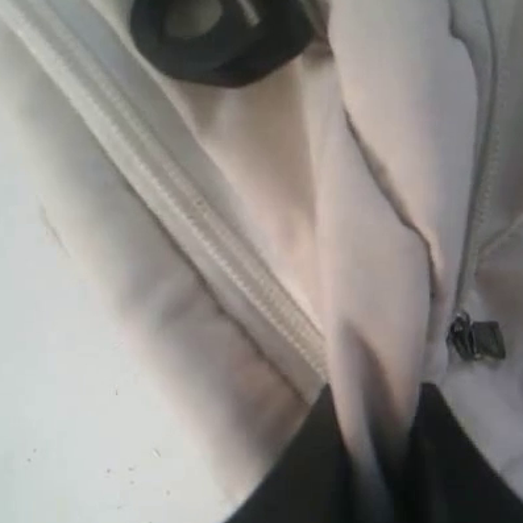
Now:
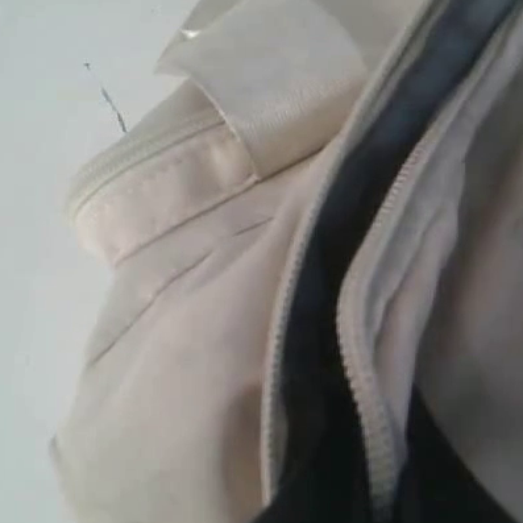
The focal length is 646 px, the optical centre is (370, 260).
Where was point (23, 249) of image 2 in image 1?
out of view
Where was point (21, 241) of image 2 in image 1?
out of view
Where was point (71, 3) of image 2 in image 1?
out of view
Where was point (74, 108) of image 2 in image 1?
out of view
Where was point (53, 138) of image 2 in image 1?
out of view
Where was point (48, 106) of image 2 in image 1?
out of view
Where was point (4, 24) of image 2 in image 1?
out of view
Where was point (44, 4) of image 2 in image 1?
out of view
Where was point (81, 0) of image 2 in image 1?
out of view
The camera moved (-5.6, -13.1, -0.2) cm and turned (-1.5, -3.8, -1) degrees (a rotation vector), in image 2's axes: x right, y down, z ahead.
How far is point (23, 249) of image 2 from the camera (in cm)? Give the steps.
Same point in image 1: out of view, so can't triangulate
Estimated depth ≈ 28.9 cm
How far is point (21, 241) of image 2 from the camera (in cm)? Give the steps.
Same point in image 1: out of view, so can't triangulate
Estimated depth ≈ 28.9 cm
